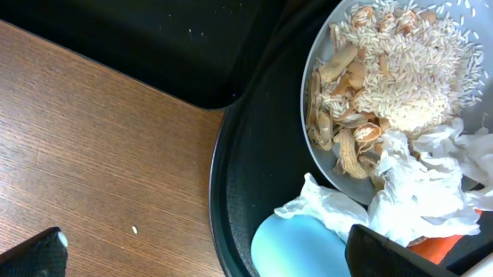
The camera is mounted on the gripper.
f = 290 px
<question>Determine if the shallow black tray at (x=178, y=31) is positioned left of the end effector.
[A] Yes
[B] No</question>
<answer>A</answer>
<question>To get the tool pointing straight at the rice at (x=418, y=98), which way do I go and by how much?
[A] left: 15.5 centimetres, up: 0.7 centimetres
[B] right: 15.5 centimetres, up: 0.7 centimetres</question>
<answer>B</answer>
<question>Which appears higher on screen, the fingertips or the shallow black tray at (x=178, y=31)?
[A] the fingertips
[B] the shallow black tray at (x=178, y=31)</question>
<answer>B</answer>
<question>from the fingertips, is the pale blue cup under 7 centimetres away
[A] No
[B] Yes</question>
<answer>A</answer>
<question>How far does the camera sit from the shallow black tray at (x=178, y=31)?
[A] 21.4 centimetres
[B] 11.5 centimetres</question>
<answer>A</answer>
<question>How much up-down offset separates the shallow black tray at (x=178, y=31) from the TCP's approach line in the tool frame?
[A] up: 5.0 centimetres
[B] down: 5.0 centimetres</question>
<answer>A</answer>
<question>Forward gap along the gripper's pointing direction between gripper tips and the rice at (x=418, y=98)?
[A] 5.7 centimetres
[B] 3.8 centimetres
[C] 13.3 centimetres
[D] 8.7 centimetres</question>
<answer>C</answer>
